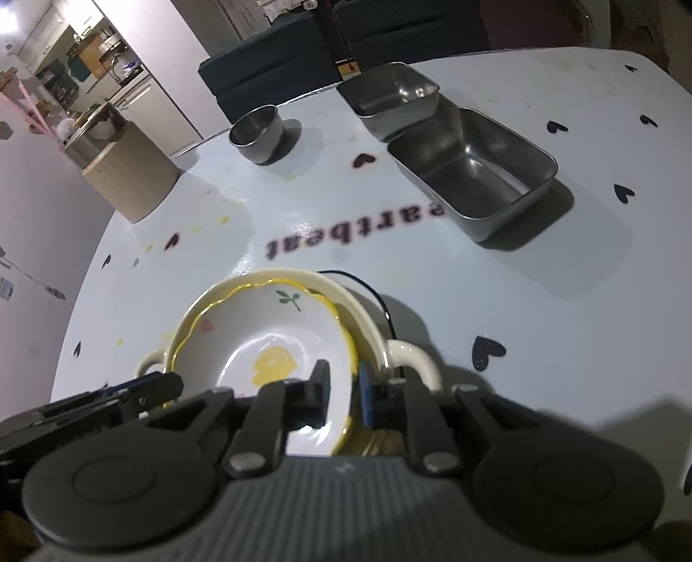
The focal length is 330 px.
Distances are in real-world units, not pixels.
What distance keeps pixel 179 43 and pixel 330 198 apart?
6.901 ft

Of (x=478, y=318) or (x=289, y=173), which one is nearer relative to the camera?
(x=478, y=318)

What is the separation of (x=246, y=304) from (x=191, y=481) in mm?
165

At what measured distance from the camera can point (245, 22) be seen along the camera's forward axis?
1756 mm

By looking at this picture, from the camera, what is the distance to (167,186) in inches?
20.20

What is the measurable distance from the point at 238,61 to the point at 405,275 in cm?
85.3

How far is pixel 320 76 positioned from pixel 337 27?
0.16 metres

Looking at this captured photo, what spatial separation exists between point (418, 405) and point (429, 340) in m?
0.16

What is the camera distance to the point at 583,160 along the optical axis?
25.8 centimetres

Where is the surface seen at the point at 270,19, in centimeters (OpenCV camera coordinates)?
(-47.0, -162.7, 149.4)

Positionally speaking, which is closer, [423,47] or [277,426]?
[277,426]

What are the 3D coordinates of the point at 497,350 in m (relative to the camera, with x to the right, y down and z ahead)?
(0.107, 0.048, 0.209)

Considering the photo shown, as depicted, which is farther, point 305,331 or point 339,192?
point 339,192

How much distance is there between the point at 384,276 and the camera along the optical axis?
27.4cm

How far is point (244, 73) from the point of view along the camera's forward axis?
77.3 centimetres

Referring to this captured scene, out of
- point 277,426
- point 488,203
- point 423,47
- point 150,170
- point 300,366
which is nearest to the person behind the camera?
point 277,426

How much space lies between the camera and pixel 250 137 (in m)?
0.45

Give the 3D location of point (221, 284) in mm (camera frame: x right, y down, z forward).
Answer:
(-81, 2, 204)

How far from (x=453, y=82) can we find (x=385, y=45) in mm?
455

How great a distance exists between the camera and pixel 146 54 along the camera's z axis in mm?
1472

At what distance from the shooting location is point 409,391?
0.09 metres

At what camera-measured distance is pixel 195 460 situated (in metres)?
0.05

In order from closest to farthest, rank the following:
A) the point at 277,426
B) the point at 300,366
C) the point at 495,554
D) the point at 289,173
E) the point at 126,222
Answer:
the point at 495,554, the point at 277,426, the point at 300,366, the point at 289,173, the point at 126,222
